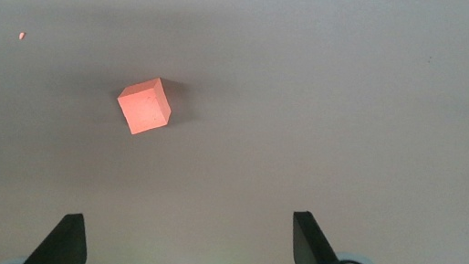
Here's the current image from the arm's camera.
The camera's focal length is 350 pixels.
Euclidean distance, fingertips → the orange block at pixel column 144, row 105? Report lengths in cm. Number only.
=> 37.7
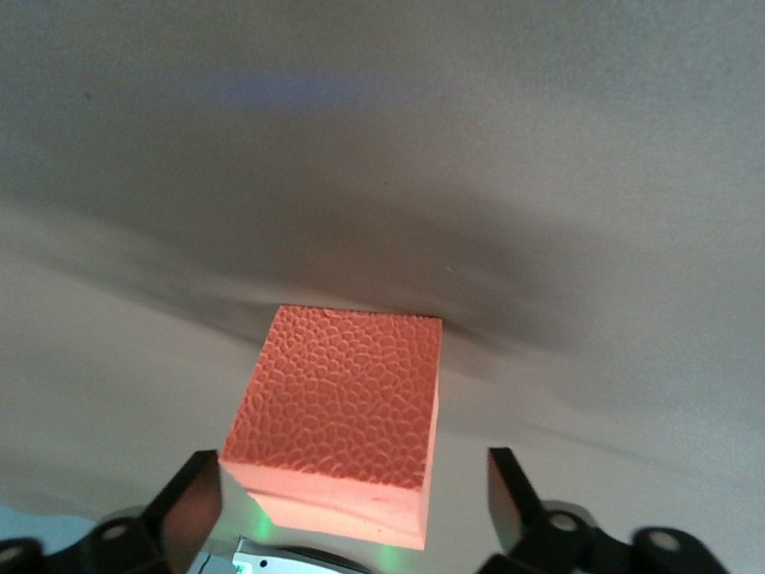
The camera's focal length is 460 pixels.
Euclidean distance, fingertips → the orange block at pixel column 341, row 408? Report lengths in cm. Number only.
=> 3.6
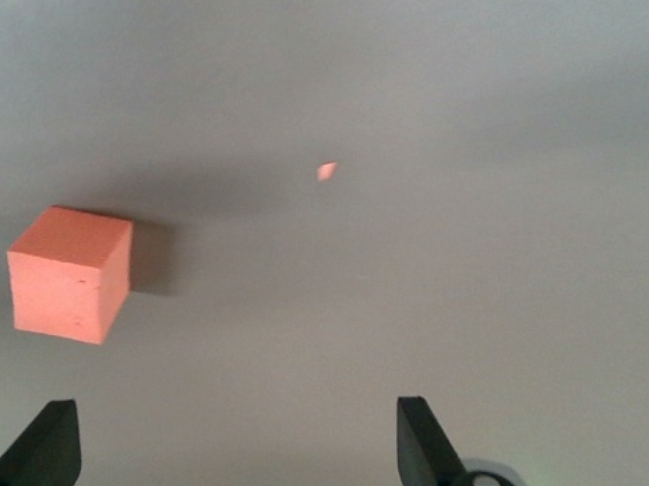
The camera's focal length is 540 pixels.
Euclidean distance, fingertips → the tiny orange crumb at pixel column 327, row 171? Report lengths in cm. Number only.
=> 20.1
